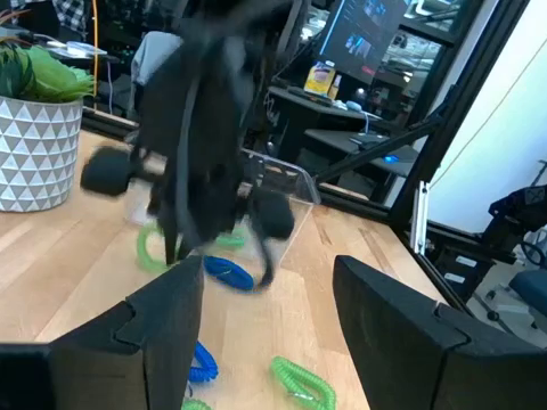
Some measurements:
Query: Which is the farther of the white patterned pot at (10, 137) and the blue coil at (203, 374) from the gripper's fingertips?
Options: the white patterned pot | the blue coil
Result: the white patterned pot
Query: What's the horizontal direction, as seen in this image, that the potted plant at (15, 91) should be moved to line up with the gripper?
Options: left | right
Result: right
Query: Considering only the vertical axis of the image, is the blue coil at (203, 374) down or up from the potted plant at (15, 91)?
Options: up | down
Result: down
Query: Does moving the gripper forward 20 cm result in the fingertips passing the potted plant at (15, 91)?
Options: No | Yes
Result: No
